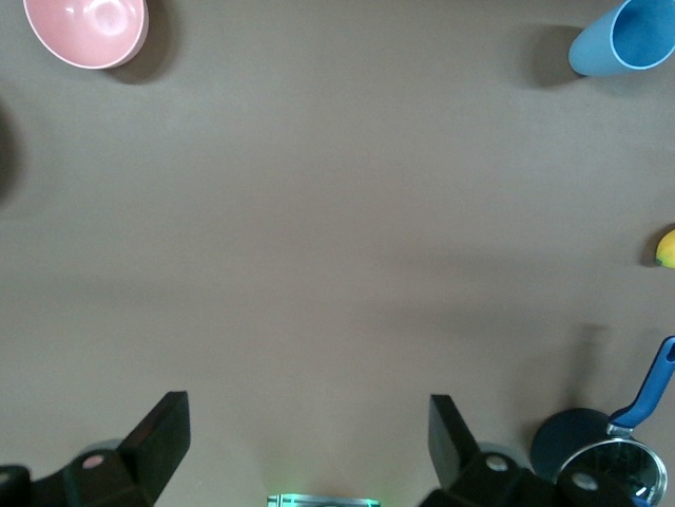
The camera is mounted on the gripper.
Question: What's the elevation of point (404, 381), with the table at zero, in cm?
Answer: 0

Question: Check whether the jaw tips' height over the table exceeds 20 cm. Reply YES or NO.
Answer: YES

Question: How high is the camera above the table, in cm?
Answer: 58

